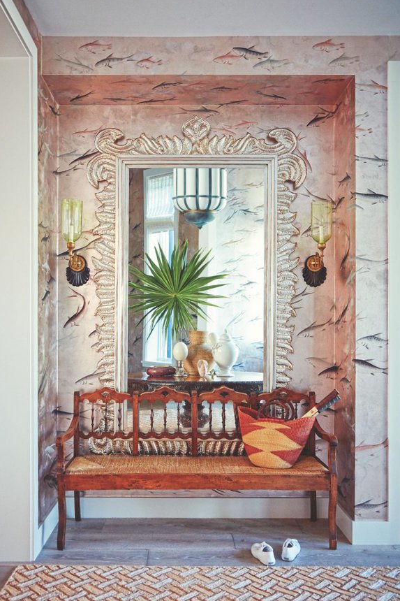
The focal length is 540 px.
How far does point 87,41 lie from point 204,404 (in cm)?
229

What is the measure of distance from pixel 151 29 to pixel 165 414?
2247 millimetres

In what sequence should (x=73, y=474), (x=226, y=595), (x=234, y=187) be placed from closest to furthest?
(x=226, y=595) < (x=73, y=474) < (x=234, y=187)

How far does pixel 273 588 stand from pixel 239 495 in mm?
955

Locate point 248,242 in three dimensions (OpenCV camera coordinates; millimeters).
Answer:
(312, -367, 3476)

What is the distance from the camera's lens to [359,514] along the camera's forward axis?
3084mm

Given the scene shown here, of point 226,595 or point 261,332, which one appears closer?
point 226,595

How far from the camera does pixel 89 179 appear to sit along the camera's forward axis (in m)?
3.49

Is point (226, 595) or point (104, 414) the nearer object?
point (226, 595)

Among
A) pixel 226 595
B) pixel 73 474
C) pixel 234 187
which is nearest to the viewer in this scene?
pixel 226 595

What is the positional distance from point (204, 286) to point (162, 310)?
0.31 m

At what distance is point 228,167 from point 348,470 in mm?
1993

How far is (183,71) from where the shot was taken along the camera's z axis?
3.12 m

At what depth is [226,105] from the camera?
11.4ft

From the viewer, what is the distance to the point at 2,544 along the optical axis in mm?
2824

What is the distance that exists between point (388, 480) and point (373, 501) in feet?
0.48

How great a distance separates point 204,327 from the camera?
3479 millimetres

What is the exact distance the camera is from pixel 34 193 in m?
2.92

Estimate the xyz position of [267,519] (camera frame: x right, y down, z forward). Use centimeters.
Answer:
(43, 139, 344)

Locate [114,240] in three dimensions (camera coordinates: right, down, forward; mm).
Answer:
(-550, -386, 3484)

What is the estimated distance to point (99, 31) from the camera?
3.08 metres

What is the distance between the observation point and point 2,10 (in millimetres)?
2445
